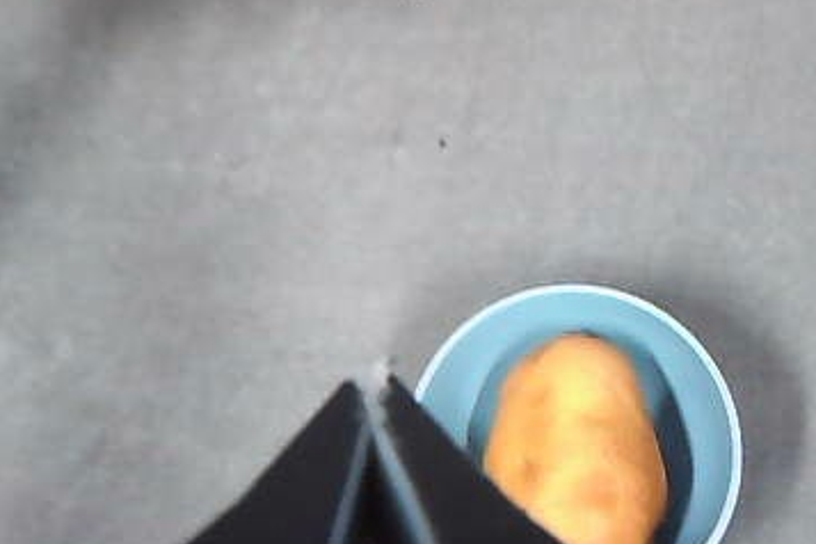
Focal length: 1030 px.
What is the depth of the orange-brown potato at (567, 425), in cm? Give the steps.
True size ≈ 7.1 cm
Edges: (508, 378), (666, 506)
Apparent size = sqrt((666 - 508)^2 + (506 - 378)^2) = 203 px
Depth = focal length * true size / apparent size = 1030 * 7.1 / 203 = 36.0 cm
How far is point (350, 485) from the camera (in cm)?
10.1
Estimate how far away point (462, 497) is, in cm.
9.7
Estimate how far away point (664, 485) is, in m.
0.372
